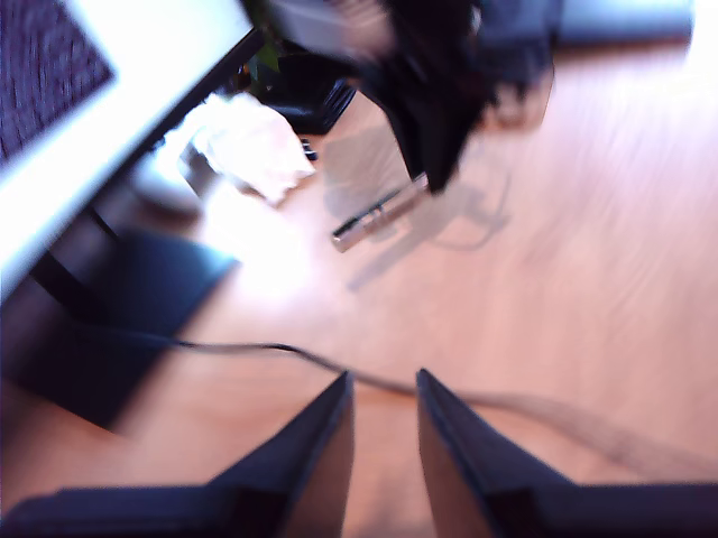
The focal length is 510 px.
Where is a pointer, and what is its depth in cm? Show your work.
Location: (380, 218)
Endpoints: (334, 245), (427, 183)
Span in the image = sqrt((427 - 334)^2 + (245 - 183)^2) = 112 px
True span: about 6.7 cm
Distance from the camera = focal length * true span / span in the image = 510 * 6.7 / 112 = 30.5 cm
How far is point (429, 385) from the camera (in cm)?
12.2
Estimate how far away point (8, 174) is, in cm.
34.4
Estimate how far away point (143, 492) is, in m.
0.059
